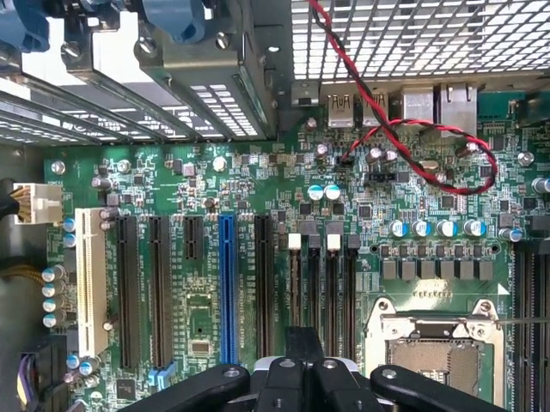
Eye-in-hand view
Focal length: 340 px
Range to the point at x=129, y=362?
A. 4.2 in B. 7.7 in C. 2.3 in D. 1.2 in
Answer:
B
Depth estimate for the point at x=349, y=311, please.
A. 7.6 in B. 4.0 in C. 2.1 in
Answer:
A
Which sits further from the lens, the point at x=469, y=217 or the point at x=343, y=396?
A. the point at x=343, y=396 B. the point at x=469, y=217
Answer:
B
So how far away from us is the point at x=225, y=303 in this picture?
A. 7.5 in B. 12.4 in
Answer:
A
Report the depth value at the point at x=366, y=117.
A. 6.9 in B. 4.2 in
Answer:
A
